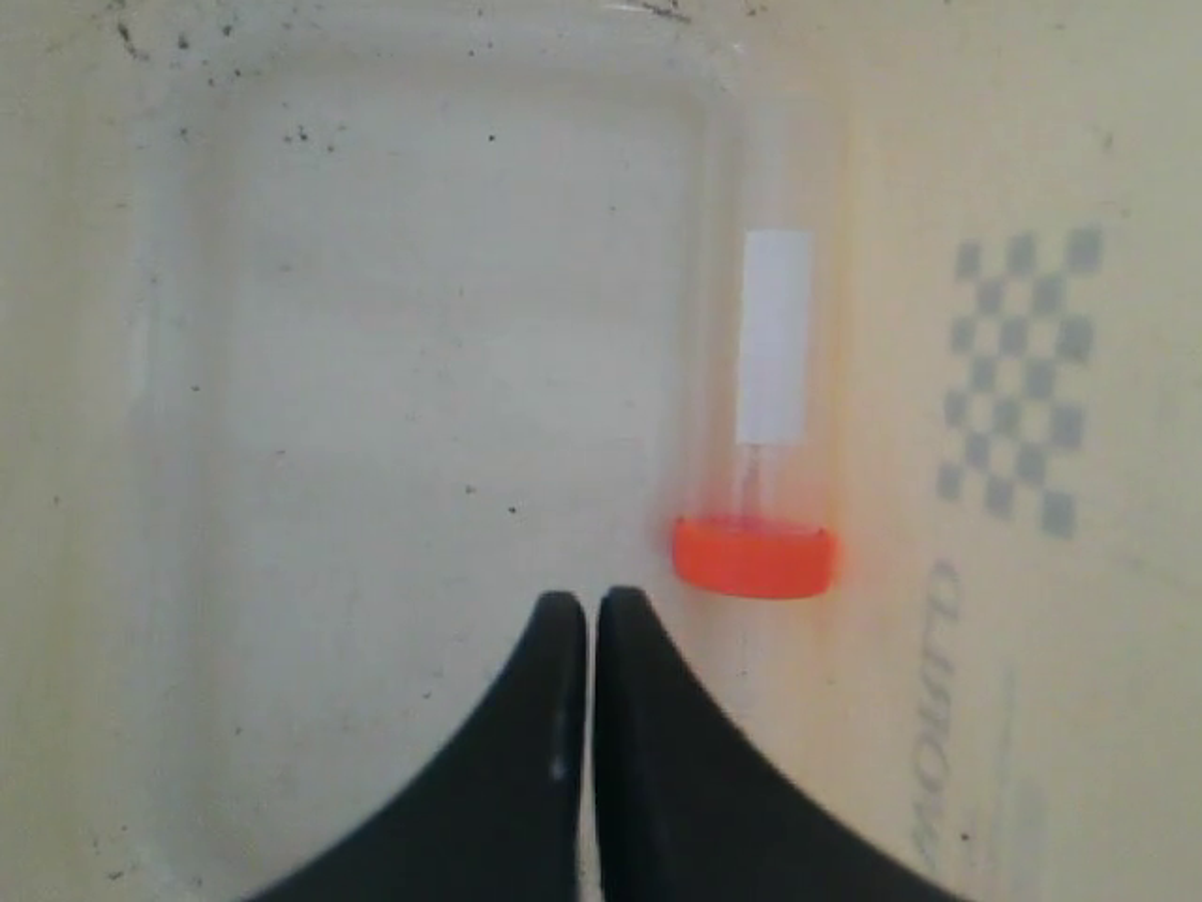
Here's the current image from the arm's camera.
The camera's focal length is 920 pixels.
From this photo, how wide is the orange-capped tube? A rough figure will do. -> 3 centimetres
What is the longest measurement of the orange-capped tube? A rough figure will do. -> 10 centimetres
From where this photo was taken, how far away is the orange-capped tube? A rough figure will do. -> 19 centimetres
